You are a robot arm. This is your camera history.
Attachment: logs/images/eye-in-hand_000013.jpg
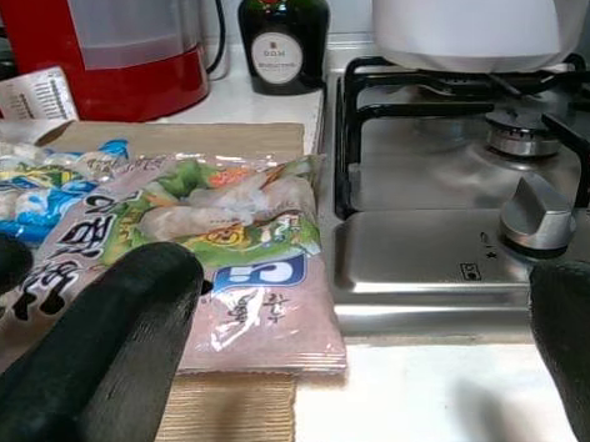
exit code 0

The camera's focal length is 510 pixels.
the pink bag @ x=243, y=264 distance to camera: 0.195 meters.
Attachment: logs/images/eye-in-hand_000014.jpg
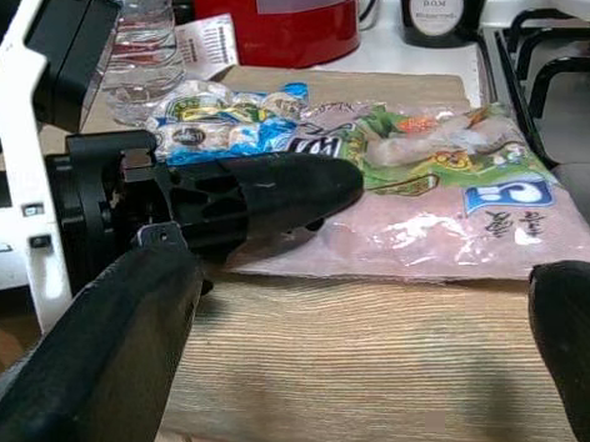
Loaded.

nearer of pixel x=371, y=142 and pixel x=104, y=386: Pixel x=104, y=386.
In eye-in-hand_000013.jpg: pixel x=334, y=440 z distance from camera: 0.156 meters.
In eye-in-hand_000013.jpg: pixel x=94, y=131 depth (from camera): 0.448 meters.
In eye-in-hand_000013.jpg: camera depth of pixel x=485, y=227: 0.231 meters.
